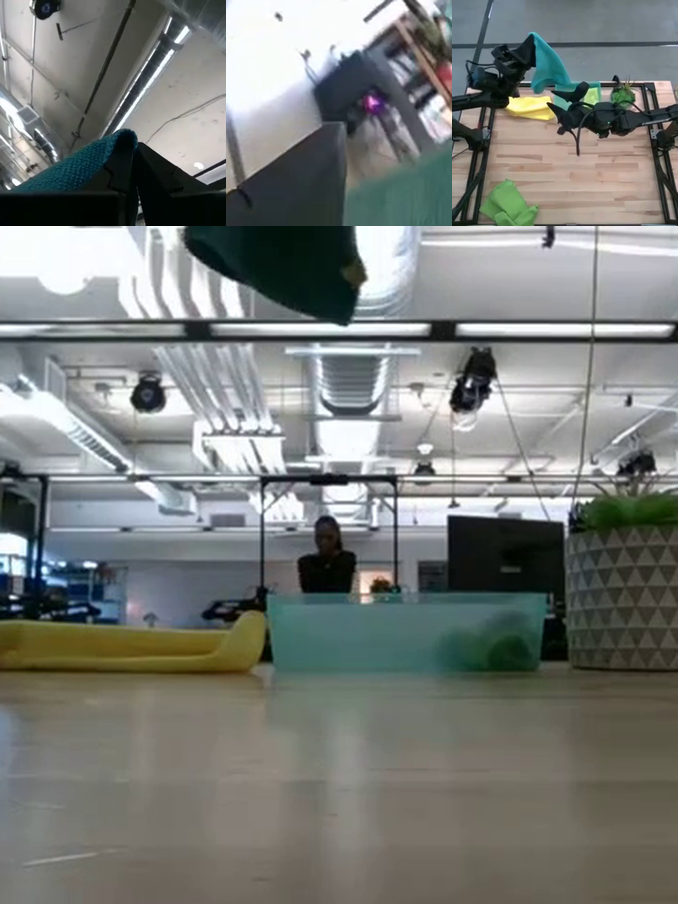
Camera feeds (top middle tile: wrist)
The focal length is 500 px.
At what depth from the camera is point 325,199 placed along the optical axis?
8.5cm

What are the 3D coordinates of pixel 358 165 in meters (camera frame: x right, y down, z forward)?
(0.168, 0.391, 3.907)

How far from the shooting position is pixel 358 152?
12.973 ft

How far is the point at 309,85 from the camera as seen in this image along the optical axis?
4.155m

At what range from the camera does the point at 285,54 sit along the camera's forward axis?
417.3 centimetres

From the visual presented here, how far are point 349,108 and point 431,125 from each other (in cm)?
62.9

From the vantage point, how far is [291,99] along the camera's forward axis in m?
3.721

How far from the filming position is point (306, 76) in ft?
13.963

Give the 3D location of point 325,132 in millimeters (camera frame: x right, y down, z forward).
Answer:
(-2, 4, 99)

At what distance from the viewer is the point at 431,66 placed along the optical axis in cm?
388.6

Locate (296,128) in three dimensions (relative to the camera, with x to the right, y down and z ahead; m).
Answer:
(-0.275, 0.094, 3.467)

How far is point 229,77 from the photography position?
320.8 centimetres

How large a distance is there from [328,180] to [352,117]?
12.471 ft

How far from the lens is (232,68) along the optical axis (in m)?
3.322
